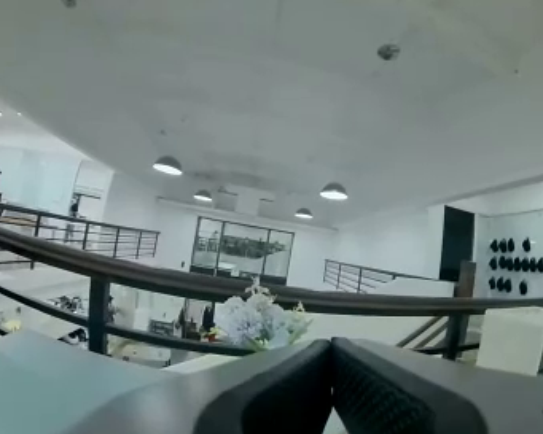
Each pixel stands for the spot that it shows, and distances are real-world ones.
| the spot at pixel (336, 72) / the spot at pixel (513, 166) distance | 7.7 feet |
| the spot at pixel (336, 72) or the spot at pixel (513, 166) in front | the spot at pixel (513, 166) |
| spatial distance the spot at pixel (462, 153) to the spot at pixel (296, 250) | 16.3 feet |
| distance the spot at pixel (352, 83) to the spot at pixel (230, 199) | 15.1 feet |
| the spot at pixel (352, 83) depth | 9.1 feet |
